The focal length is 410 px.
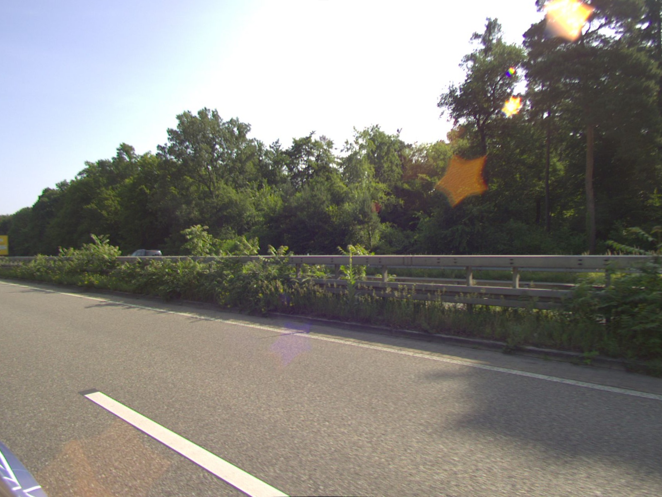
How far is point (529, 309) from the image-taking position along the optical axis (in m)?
6.52

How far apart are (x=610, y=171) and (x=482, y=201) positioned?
10.8 meters

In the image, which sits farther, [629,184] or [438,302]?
[629,184]

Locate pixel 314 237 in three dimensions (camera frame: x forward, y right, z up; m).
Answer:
(45.25, -1.80, 1.21)

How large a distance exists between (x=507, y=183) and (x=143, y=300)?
28462mm

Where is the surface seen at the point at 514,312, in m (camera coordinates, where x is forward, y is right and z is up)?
(6.70, 2.95, -0.99)

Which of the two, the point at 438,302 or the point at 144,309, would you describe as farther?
the point at 144,309

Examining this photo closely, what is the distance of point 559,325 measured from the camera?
5.90 m

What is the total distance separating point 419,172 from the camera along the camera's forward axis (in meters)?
61.3

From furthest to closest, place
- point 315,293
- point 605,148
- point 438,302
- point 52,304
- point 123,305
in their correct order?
point 605,148 → point 52,304 → point 123,305 → point 315,293 → point 438,302

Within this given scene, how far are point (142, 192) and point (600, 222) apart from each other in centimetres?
6379

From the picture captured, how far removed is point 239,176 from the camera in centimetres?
6871

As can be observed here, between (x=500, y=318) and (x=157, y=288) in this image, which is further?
(x=157, y=288)

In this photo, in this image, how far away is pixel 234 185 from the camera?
67.8 m

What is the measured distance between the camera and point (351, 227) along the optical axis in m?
41.1

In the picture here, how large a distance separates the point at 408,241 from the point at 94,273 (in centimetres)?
3125

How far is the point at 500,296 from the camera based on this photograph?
22.6 ft

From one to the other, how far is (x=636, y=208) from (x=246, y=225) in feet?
163

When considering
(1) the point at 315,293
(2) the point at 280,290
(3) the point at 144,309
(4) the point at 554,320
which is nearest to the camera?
(4) the point at 554,320

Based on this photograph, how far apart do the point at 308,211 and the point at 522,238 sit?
68.8ft

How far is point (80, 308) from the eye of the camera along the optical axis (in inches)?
462

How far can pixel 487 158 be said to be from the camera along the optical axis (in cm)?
3473

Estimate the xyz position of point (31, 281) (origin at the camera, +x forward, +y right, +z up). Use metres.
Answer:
(22.27, -16.28, -1.71)
